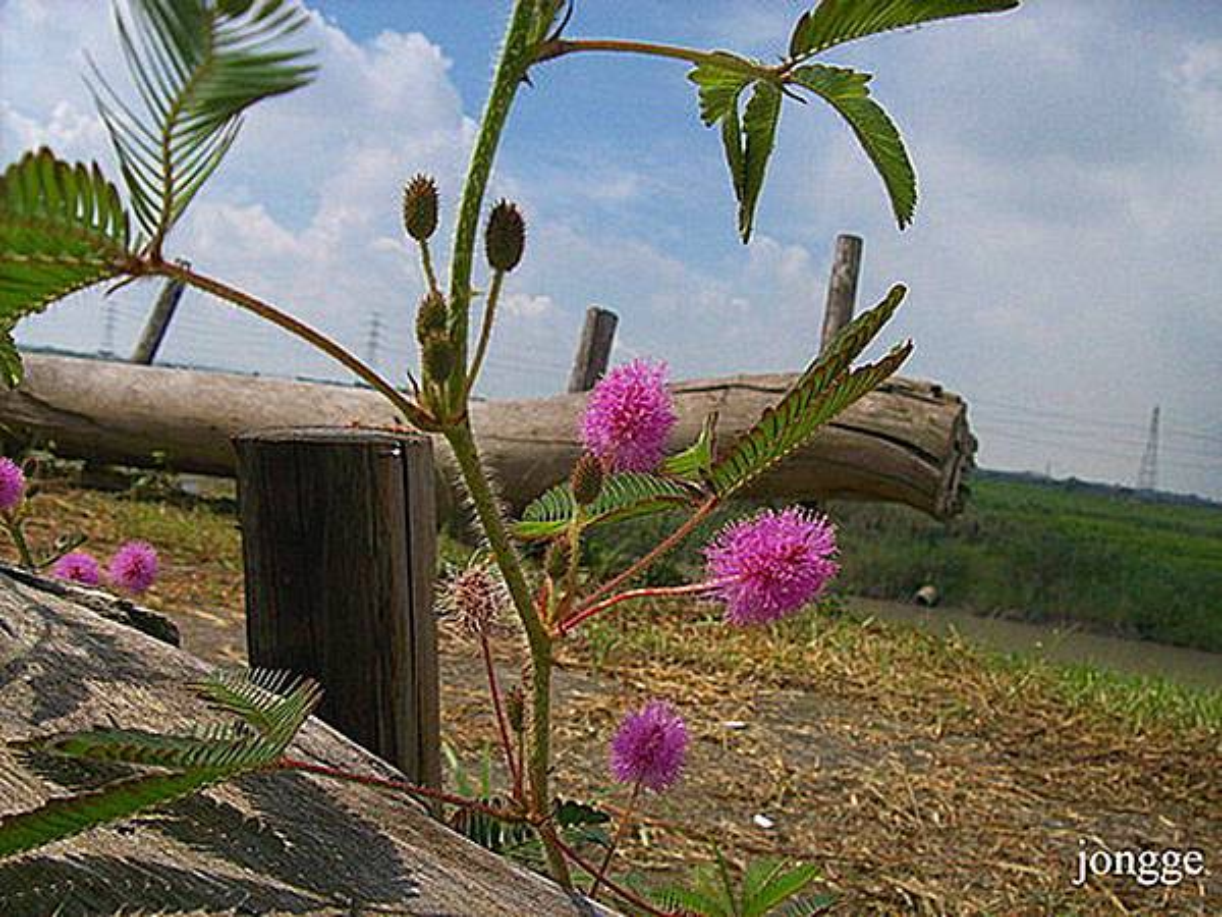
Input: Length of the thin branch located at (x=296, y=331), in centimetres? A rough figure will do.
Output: It measures roughly 5 cm.
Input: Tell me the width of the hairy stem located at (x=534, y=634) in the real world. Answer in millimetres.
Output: About 4 mm across.
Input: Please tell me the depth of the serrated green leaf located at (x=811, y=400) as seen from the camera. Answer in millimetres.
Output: 308 mm.
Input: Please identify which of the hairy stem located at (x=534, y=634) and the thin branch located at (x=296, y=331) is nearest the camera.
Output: The thin branch is closer.
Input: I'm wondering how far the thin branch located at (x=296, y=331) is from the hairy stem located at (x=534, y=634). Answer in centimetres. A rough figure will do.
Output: They're about 8 cm apart.
